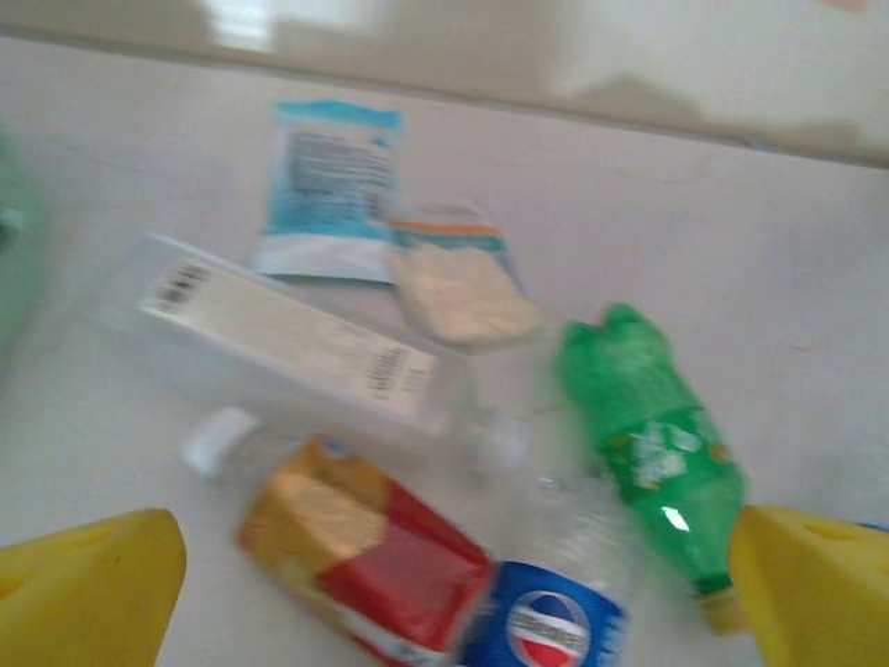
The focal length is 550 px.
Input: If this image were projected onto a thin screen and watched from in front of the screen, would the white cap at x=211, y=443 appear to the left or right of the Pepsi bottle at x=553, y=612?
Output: left
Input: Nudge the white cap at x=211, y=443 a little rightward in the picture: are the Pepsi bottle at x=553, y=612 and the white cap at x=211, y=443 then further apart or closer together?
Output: closer together
